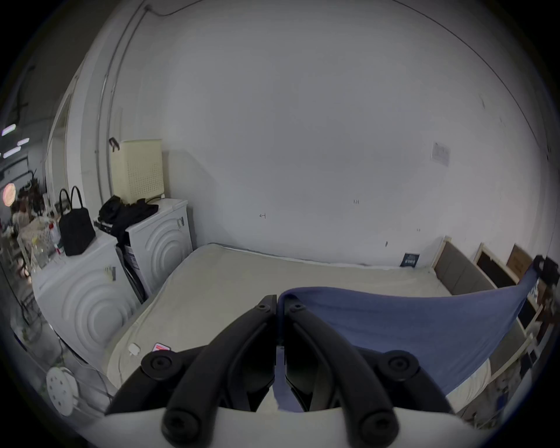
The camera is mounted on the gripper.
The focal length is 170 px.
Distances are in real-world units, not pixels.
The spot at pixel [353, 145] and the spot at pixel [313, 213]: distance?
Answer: roughly 54.4 cm
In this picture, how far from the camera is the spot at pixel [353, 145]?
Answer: roughly 92.8 cm
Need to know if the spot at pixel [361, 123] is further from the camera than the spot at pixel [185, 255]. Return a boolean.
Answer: false
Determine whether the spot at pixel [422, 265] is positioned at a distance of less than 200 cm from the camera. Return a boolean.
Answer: true
